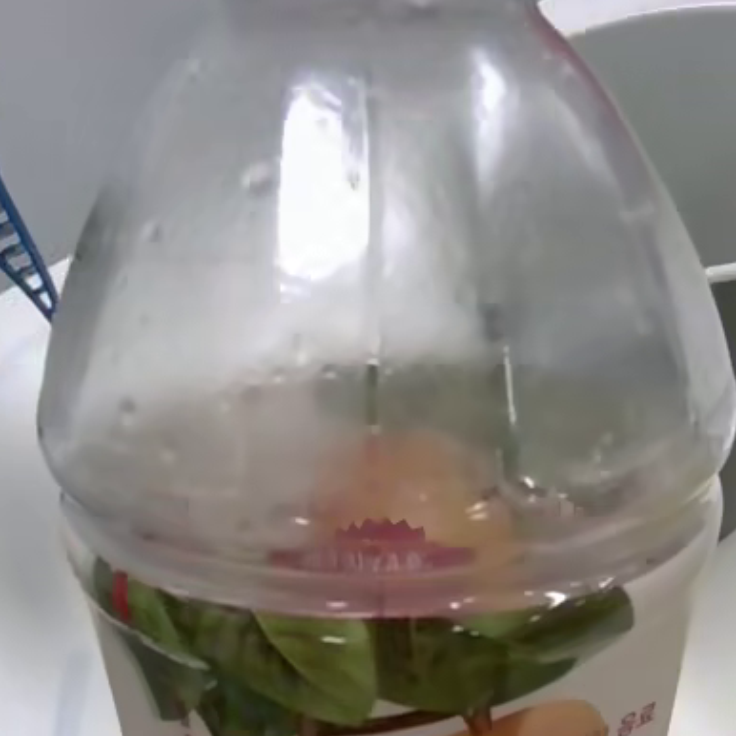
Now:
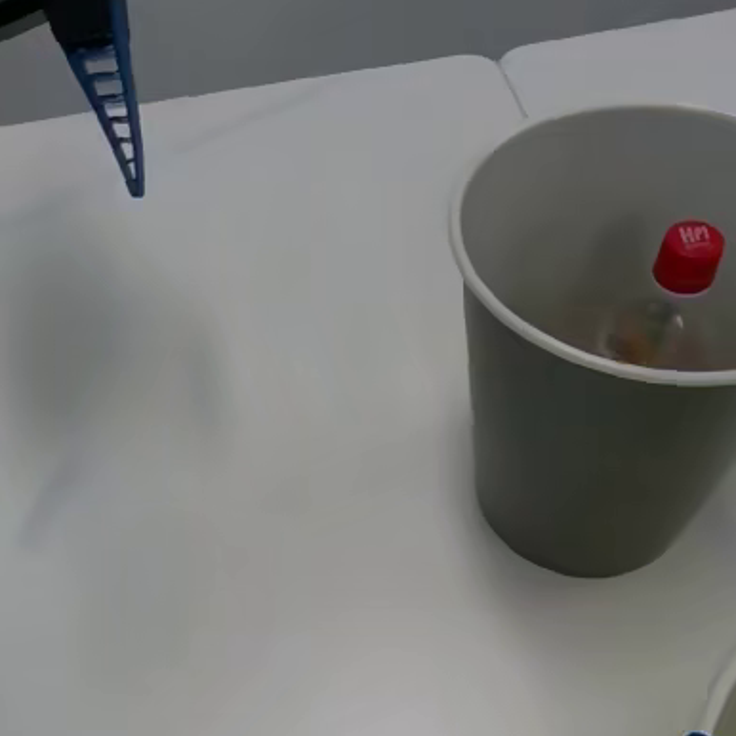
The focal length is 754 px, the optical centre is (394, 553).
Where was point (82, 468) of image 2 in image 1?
[90, 669]
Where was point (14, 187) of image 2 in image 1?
out of view
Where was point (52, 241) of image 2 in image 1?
out of view
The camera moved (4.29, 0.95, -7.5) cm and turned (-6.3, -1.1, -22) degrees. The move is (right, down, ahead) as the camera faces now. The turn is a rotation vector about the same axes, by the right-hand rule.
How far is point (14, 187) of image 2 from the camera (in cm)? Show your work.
Match in image 1: out of view, so can't triangulate
Estimated depth ≈ 73.6 cm
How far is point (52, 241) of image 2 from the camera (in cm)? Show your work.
Match in image 1: out of view, so can't triangulate
Estimated depth ≈ 69.6 cm
